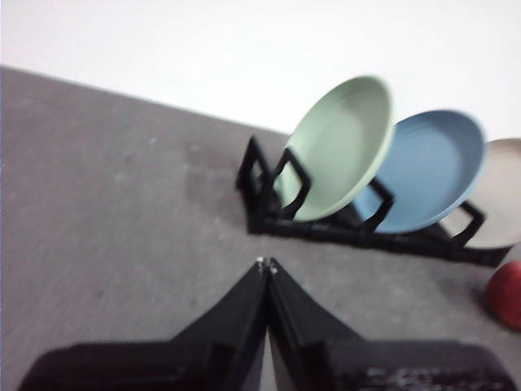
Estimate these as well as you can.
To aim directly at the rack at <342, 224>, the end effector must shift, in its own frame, down.
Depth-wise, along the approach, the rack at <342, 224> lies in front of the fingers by 0.33 metres.
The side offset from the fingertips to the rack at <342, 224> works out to 0.10 metres to the right.
